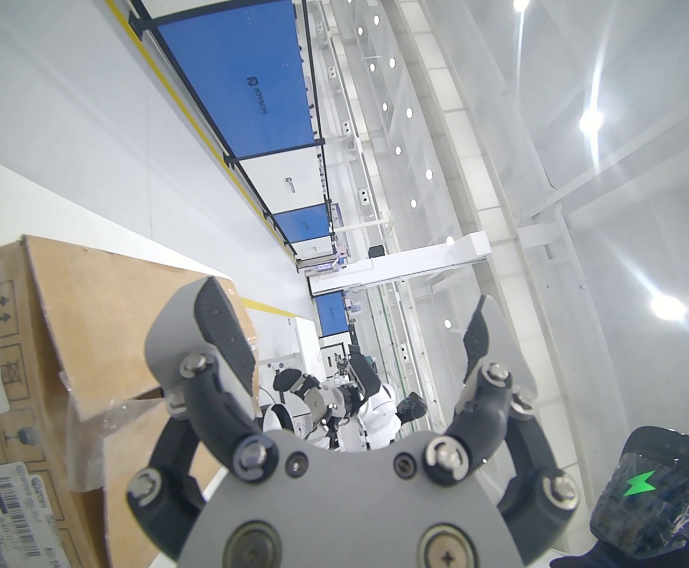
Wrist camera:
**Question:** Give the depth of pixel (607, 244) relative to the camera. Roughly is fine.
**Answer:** 3.7 m

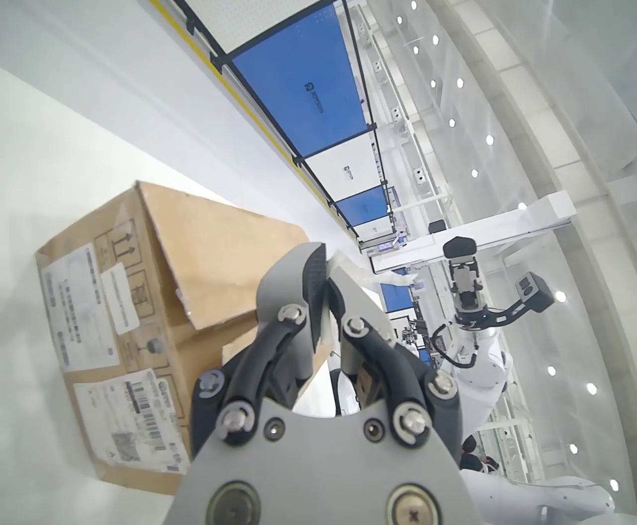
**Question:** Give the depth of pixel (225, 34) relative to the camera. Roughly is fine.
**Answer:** 1.7 m

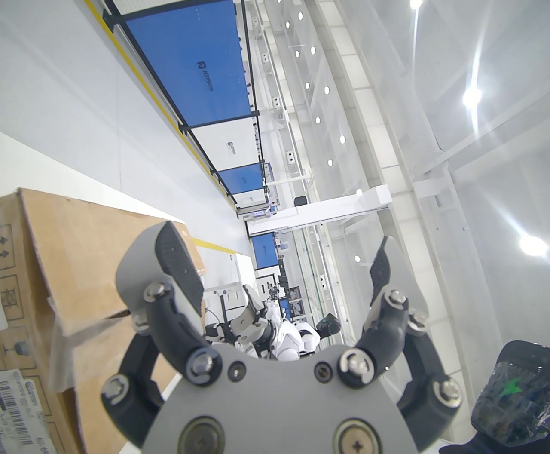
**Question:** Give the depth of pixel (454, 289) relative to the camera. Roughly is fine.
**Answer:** 4.6 m

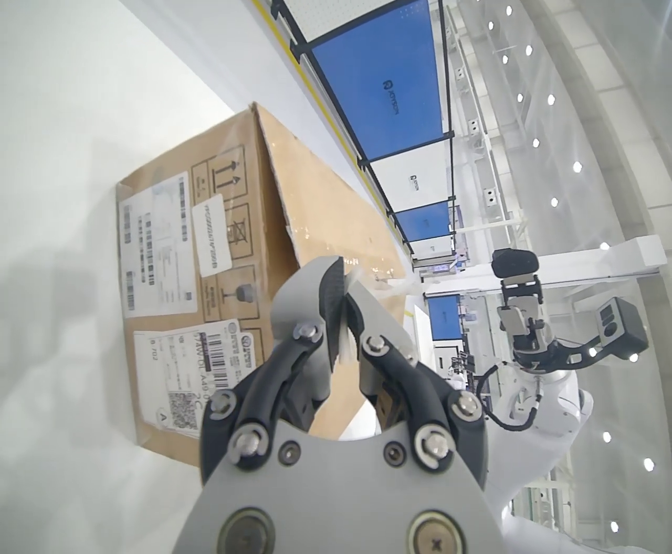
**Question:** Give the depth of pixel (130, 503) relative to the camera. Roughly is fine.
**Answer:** 0.2 m

